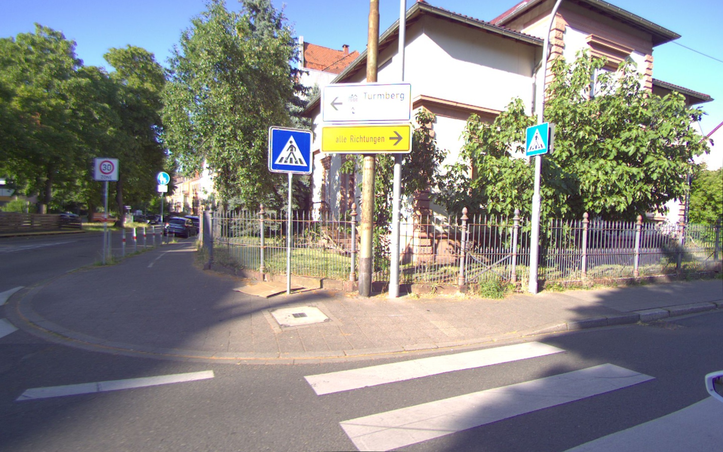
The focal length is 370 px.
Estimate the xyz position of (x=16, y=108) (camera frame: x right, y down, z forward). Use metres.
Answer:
(-19.78, -6.55, 21.08)

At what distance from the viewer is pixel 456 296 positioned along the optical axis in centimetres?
723

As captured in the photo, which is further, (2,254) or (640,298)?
(2,254)

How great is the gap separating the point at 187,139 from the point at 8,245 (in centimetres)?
1012

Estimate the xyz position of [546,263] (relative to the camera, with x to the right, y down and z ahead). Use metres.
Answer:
(5.45, 1.00, 11.07)

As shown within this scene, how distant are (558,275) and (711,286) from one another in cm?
438

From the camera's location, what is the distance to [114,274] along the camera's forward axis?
888 cm

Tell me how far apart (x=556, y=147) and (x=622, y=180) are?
1.76 metres

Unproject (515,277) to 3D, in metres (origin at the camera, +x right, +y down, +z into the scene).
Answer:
(3.42, 1.05, 8.39)

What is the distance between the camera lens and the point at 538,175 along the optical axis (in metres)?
9.86

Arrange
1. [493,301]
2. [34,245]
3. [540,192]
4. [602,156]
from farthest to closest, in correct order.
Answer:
1. [34,245]
2. [602,156]
3. [540,192]
4. [493,301]

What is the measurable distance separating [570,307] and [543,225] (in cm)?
261

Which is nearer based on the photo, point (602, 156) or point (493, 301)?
point (493, 301)

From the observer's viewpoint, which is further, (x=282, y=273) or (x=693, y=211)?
(x=693, y=211)

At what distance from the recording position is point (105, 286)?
7.62m

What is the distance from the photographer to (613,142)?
959 centimetres

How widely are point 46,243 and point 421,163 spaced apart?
1741 cm

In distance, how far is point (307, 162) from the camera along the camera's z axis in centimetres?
722

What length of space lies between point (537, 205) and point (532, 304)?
9.17 feet

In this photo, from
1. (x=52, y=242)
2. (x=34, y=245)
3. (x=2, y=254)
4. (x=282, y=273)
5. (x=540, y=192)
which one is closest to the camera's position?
(x=282, y=273)

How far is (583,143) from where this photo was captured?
10039 millimetres

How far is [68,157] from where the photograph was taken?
23.2m

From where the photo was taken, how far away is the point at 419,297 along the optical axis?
7092 millimetres
